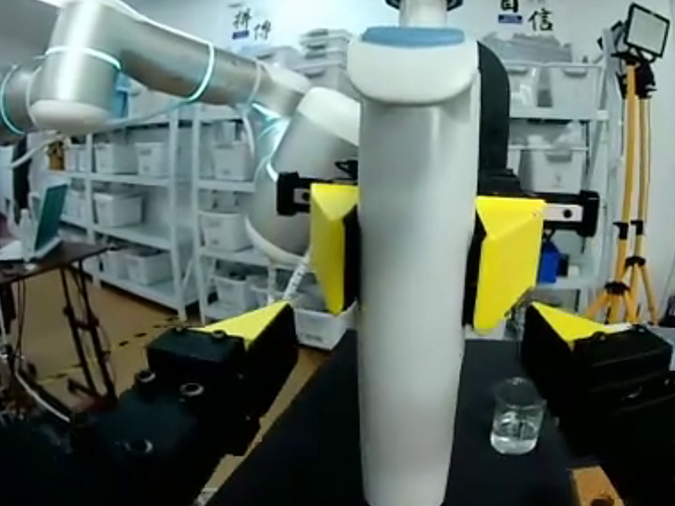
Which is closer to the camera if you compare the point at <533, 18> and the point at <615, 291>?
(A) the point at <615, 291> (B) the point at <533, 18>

(A)

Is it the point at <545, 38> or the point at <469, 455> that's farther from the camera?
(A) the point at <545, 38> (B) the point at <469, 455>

(A)

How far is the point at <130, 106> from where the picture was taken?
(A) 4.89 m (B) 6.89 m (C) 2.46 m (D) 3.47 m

(C)

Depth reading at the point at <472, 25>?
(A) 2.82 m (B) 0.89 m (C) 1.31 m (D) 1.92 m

(D)

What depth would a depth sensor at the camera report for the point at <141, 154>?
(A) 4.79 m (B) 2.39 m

(B)

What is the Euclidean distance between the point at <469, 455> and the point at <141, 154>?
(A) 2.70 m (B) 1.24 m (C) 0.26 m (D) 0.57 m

(A)

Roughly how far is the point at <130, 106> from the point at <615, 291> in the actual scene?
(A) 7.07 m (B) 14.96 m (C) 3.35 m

(C)

